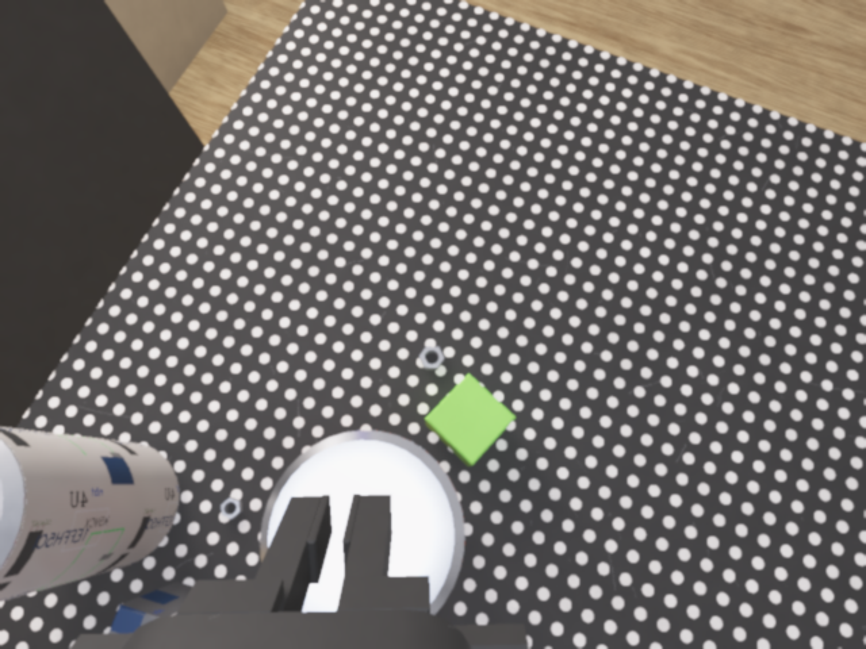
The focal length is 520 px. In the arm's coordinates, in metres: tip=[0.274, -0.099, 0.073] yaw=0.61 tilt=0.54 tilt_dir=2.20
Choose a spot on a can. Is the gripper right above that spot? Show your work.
Can: pixel (378, 472)
Spot straight below the gripper: (358, 506)
Error right in the image ~ 0.007 m
Error up in the image ~ 0.012 m
Image right, in the arm's axes = (cos(yaw), sin(yaw)) = (cos(0.61), sin(0.61)) = (0.820, 0.573)
Image up, in the arm's axes = (-sin(yaw), cos(yaw)) = (-0.573, 0.820)
Move = error right * image right + error up * image up = 0.007 * (0.820, 0.573) + 0.012 * (-0.573, 0.820) = (-0.001, 0.014) m
Target = tip + move = (0.274, -0.099) + (-0.001, 0.014) = (0.273, -0.085) m
Distance to move = sqrt((-0.001)**2 + 0.014**2) = 0.014 m
Lined up (within 0.02 m)? 0.014 < 0.02, so yes
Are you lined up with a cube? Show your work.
Cube: pixel (468, 419)
Spot straight below the gripper: (358, 506)
Error right in the image ~ 0.046 m
Error up in the image ~ 0.038 m
Image right, in the arm's axes = (cos(yaw), sin(yaw)) = (cos(0.61), sin(0.61)) = (0.820, 0.573)
Image up, in the arm's axes = (-sin(yaw), cos(yaw)) = (-0.573, 0.820)
Move = error right * image right + error up * image up = 0.046 * (0.820, 0.573) + 0.038 * (-0.573, 0.820) = (0.016, 0.058) m
Target = tip + move = (0.274, -0.099) + (0.016, 0.058) = (0.290, -0.041) m
Distance to move = sqrt(0.016**2 + 0.058**2) = 0.060 m
Lined up (within 0.02 m)? 0.060 >= 0.02, so no
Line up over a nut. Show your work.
Nut: pixel (432, 350)
Spot straight below the gripper: (358, 506)
Error right in the image ~ 0.028 m
Error up in the image ~ 0.083 m
Image right, in the arm's axes = (cos(yaw), sin(yaw)) = (cos(0.61), sin(0.61)) = (0.820, 0.573)
Image up, in the arm's axes = (-sin(yaw), cos(yaw)) = (-0.573, 0.820)
Move = error right * image right + error up * image up = 0.028 * (0.820, 0.573) + 0.083 * (-0.573, 0.820) = (-0.025, 0.084) m
Target = tip + move = (0.274, -0.099) + (-0.025, 0.084) = (0.249, -0.015) m
Distance to move = sqrt((-0.025)**2 + 0.084**2) = 0.088 m
Lined up before moving (within 0.02 m)? 0.088 >= 0.02, so no
